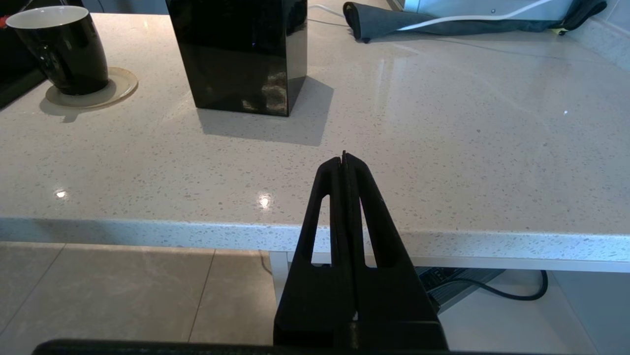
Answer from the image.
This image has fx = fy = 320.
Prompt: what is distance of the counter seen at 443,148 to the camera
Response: approximately 34.7 centimeters

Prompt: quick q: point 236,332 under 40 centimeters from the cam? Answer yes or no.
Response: no

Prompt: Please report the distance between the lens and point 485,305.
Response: approximately 105.5 centimeters

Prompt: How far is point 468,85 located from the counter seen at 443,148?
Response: approximately 17.4 centimeters

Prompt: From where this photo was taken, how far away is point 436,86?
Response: approximately 45.7 centimeters

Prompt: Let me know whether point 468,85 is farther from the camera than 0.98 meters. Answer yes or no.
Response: no

